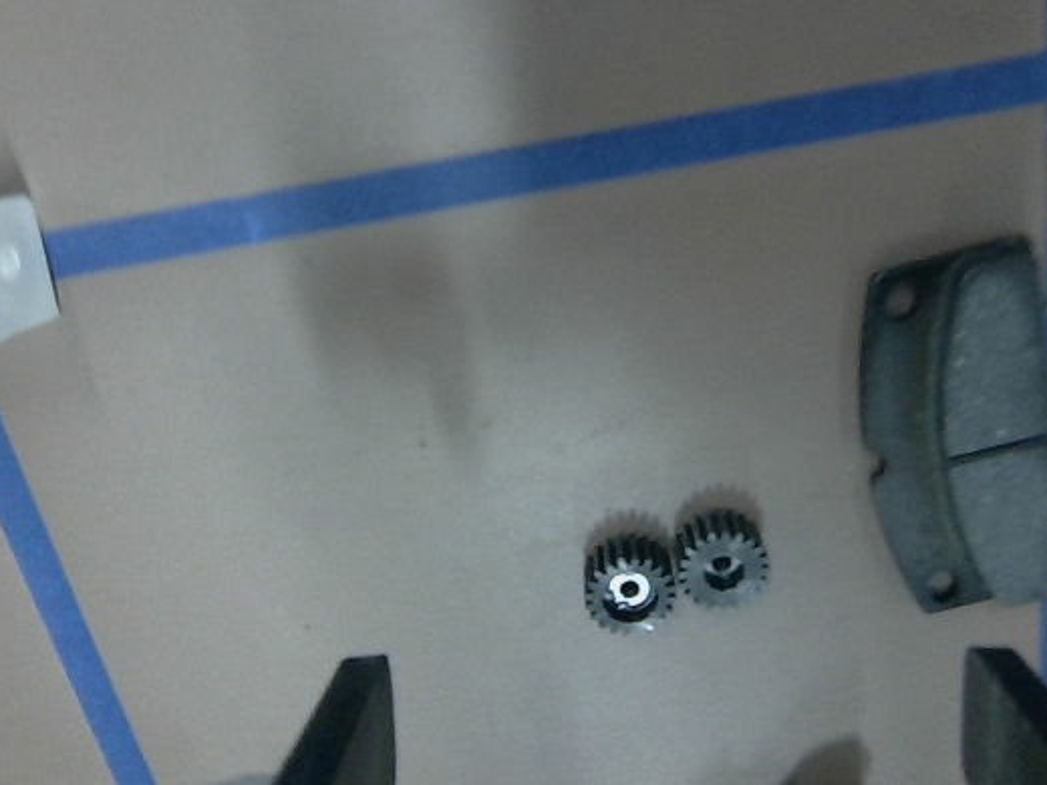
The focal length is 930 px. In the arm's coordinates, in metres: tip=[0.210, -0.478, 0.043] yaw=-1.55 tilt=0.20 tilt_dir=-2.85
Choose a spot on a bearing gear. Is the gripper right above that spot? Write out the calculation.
Bearing gear: pixel (721, 562)
Where the gripper would land: (637, 499)
Offset right in the image ≈ 0.020 m
Offset up in the image ≈ -0.016 m
Image right, in the arm's axes = (cos(yaw), sin(yaw)) = (cos(-1.55), sin(-1.55)) = (0.021, -1.000)
Image up, in the arm's axes = (-sin(yaw), cos(yaw)) = (1.000, 0.021)
Move = offset right × image right + offset up × image up = 0.020 × (0.021, -1.000) + (-0.016) × (1.000, 0.021) = (-0.016, -0.020) m
Target = tip + move = (0.210, -0.478) + (-0.016, -0.020) = (0.194, -0.498) m
Distance to move = √((-0.016)² + (-0.020)²) = 0.026 m
Lined up (within 0.02 m)? 0.026 ≥ 0.02, so no
